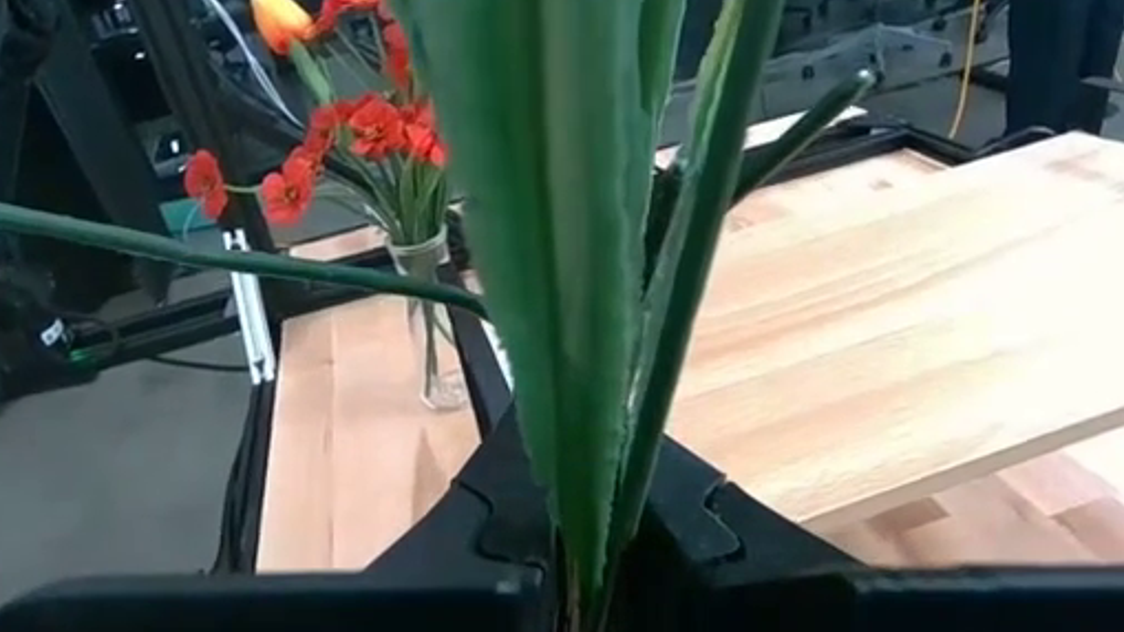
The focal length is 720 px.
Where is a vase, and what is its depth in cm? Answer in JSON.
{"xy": [420, 257], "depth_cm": 49.9}
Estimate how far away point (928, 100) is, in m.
3.077
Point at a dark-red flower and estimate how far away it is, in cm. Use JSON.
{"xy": [204, 184], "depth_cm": 39.8}
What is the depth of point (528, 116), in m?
0.063
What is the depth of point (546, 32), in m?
0.060
